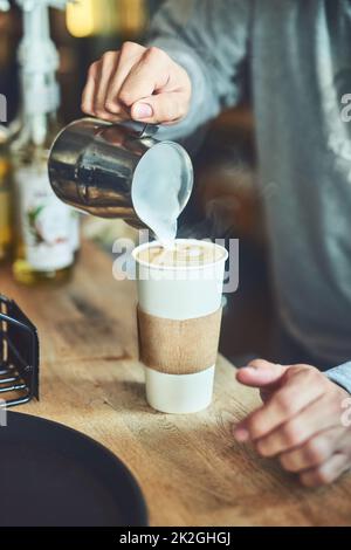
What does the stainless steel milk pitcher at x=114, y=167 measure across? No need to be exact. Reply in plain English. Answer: Probably around 88 millimetres.
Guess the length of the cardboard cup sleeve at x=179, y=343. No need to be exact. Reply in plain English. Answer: Somewhere around 70 millimetres.
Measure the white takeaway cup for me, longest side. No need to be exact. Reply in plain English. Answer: Around 153 millimetres, longest side.
